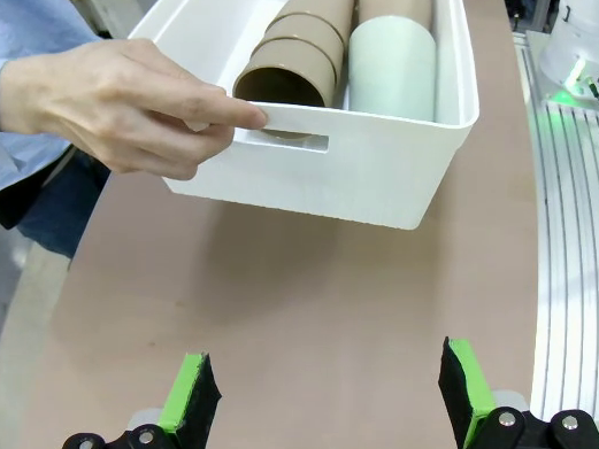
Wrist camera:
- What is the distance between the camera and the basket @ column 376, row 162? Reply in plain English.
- Looks like 11.0 inches.
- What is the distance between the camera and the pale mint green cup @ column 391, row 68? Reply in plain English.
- Looks like 12.5 inches.
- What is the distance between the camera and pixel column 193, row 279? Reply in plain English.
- Looks like 19.5 inches.
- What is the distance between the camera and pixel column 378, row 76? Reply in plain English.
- Looks like 12.5 inches.
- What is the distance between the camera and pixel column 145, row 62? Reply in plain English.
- Looks like 8.6 inches.
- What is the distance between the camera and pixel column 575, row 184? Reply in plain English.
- Looks like 24.8 inches.
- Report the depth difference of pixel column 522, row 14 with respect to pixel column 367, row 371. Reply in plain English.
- By about 56.5 inches.
